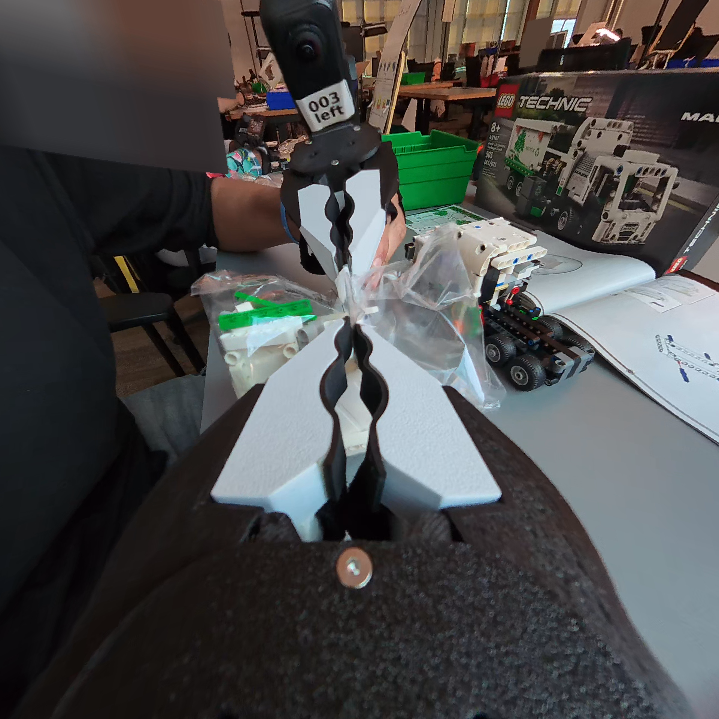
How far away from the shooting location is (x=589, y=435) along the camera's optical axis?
0.752ft

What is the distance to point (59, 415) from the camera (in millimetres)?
253

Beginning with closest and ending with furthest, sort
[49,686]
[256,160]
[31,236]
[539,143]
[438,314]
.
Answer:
[49,686] → [438,314] → [31,236] → [539,143] → [256,160]

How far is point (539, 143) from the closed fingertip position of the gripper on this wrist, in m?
0.516

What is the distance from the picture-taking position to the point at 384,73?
1091 mm

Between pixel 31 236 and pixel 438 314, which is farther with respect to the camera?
pixel 31 236

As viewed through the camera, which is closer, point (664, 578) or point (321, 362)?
point (321, 362)

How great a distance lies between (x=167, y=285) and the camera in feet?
3.703

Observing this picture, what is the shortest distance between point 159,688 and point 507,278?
0.316 metres

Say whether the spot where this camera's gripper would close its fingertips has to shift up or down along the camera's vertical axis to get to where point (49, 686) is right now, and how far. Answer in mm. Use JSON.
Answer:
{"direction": "down", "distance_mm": 60}

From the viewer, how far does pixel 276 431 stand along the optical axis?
0.079 meters

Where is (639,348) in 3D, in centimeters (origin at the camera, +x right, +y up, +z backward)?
(26.1, 1.1, -28.1)

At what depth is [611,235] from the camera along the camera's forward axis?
405 millimetres

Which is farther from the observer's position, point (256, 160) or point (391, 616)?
point (256, 160)

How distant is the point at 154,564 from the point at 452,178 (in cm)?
68.8

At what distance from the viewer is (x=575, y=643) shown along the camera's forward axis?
0.042 meters

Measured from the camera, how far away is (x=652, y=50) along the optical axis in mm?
3416

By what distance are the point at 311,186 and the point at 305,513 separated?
0.753ft

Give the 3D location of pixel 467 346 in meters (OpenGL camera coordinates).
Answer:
(0.064, 0.008, -0.179)

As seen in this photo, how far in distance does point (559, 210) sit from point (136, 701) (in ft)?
1.970

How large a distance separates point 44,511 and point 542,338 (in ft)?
1.431

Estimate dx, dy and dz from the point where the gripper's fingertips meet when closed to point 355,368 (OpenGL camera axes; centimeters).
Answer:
(-0.1, -2.0, -0.2)

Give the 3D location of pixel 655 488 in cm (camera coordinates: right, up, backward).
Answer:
(19.5, -8.5, -19.9)

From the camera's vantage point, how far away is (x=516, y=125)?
481 mm

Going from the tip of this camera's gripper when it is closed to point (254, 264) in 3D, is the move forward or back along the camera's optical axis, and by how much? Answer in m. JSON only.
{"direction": "forward", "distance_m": 0.314}

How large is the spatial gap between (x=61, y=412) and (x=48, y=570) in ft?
0.410

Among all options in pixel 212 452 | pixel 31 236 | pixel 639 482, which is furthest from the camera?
pixel 31 236
